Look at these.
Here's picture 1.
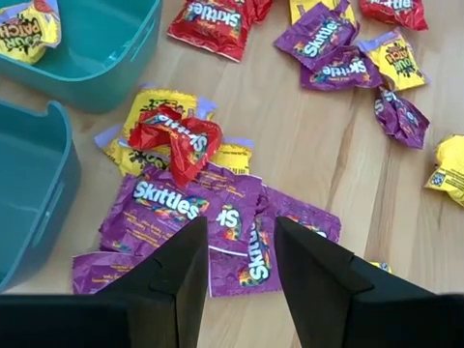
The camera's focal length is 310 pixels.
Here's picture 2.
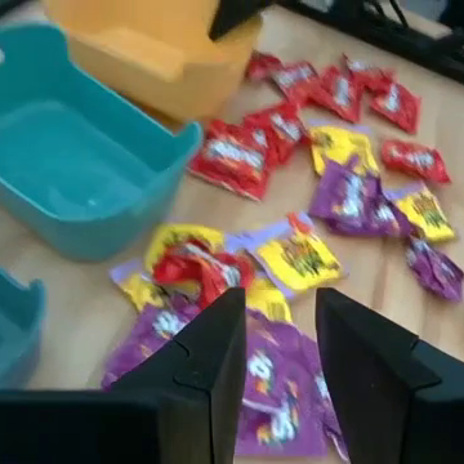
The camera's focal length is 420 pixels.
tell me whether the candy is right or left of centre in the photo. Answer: right
